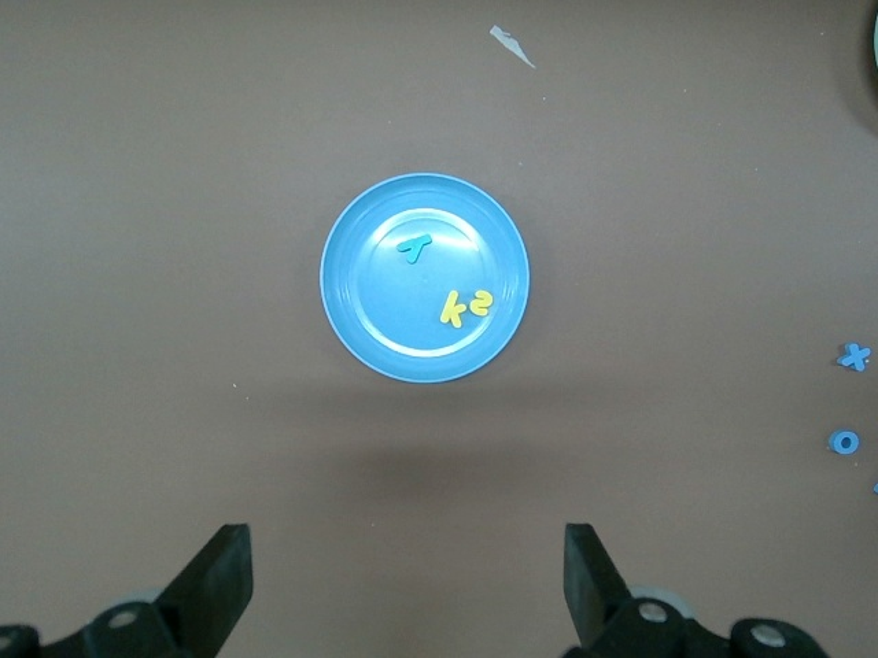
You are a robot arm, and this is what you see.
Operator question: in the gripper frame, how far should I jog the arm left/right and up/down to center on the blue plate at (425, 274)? 0.007 m left, 0.089 m up.
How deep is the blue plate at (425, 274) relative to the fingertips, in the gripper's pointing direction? 0.366 m forward.
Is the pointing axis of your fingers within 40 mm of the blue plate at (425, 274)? No
